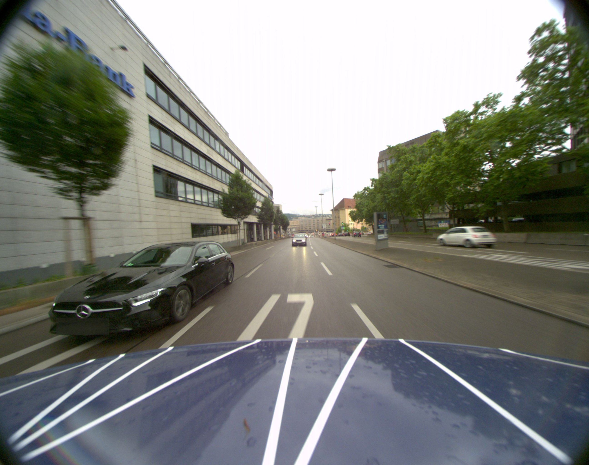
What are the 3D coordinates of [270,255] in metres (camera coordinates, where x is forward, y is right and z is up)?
(15.32, -1.90, -1.53)

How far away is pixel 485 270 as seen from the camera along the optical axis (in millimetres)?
6739

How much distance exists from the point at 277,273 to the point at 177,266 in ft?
13.5

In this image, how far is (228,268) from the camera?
6.09 m

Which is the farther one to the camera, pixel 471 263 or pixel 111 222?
pixel 111 222

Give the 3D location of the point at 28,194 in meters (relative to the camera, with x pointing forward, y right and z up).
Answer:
(8.42, -10.85, 1.63)

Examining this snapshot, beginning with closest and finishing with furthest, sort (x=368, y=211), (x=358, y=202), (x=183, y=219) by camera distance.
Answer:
(x=183, y=219)
(x=368, y=211)
(x=358, y=202)

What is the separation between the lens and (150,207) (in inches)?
587

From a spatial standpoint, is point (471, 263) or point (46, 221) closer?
point (471, 263)

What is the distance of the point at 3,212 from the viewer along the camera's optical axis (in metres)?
7.71

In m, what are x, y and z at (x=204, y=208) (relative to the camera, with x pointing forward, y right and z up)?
(22.52, -9.94, 2.88)

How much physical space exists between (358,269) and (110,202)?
14.1 metres

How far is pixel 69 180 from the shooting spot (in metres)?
5.98

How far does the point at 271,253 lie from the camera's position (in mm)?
16420

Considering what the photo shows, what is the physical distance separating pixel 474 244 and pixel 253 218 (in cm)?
3553

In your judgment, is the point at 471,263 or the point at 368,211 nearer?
the point at 471,263

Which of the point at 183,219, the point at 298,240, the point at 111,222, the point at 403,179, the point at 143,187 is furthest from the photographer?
the point at 403,179

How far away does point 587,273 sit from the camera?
6301mm

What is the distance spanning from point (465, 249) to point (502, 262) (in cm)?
618

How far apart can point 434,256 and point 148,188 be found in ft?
60.7

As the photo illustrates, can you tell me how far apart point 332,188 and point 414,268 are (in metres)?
27.5

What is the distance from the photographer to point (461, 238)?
14437 mm

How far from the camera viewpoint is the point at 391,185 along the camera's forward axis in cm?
3734
